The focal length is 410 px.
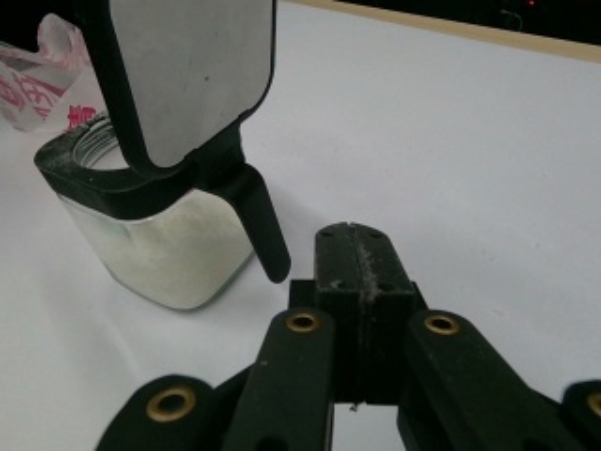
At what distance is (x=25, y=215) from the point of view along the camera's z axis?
0.285 meters

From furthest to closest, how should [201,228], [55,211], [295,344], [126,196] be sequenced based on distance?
[55,211] > [201,228] > [126,196] > [295,344]

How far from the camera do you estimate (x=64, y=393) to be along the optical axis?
0.181m

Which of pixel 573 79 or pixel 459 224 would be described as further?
pixel 573 79

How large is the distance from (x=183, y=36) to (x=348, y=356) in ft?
0.308

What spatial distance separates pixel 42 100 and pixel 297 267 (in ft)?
0.647

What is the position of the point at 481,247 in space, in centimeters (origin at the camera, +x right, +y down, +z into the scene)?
(9.1, 1.1, 20.3)

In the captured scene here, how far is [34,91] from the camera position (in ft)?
0.834

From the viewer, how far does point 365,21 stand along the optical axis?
17.67 inches

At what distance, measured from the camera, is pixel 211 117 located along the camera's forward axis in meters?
0.139

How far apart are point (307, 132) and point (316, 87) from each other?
0.072 meters

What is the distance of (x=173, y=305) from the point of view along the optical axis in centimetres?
20.0

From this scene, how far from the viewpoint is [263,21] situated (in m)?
0.140

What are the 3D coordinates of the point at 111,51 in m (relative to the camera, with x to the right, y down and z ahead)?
(-0.044, -0.041, 0.096)

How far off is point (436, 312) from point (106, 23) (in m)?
0.094

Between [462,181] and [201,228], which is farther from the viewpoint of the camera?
[462,181]

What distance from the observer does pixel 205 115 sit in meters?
0.136

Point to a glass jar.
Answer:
(158, 233)
